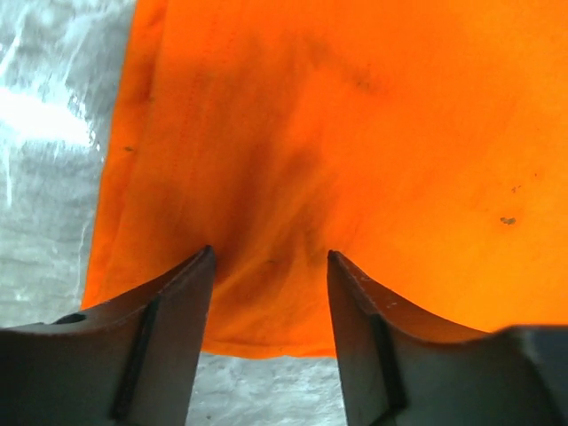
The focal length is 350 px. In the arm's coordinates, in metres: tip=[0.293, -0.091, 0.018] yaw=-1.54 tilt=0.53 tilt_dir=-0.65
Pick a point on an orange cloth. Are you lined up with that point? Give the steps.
Orange cloth: pixel (391, 133)
Spot straight below the gripper: (264, 248)
Offset right in the picture ~ 0.057 m
Offset up in the picture ~ 0.047 m
Picture right, in the arm's axes = (cos(yaw), sin(yaw)) = (cos(-1.54), sin(-1.54)) = (0.031, -1.000)
Picture up, in the arm's axes = (-sin(yaw), cos(yaw)) = (1.000, 0.031)
Move = offset right * picture right + offset up * picture up = 0.057 * (0.031, -1.000) + 0.047 * (1.000, 0.031) = (0.049, -0.056) m
New position = tip + move = (0.293, -0.091) + (0.049, -0.056) = (0.342, -0.147) m
Length of the move = sqrt(0.049**2 + (-0.056)**2) = 0.074 m
Lined up (within 0.02 m)? 0.074 >= 0.02, so no
